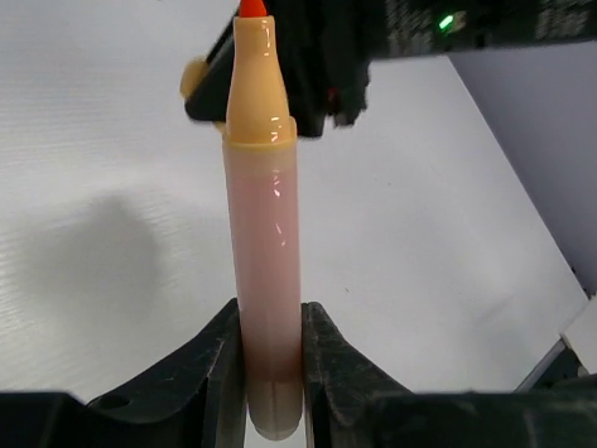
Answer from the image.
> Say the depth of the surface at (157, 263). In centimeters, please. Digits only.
31.6
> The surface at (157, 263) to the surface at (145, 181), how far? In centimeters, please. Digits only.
6.0
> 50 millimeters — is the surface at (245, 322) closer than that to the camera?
no
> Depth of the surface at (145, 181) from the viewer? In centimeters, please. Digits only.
33.9
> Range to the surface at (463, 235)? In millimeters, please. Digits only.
548
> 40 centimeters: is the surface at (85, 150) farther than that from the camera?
no
